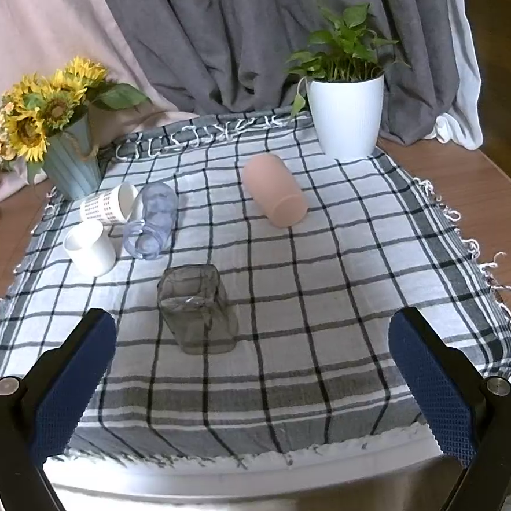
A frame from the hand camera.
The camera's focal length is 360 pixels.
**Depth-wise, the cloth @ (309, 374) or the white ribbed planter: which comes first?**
cloth

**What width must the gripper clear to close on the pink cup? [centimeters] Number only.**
6.5

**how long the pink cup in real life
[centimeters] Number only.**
12.1

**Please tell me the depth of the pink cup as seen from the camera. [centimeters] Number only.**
51.6

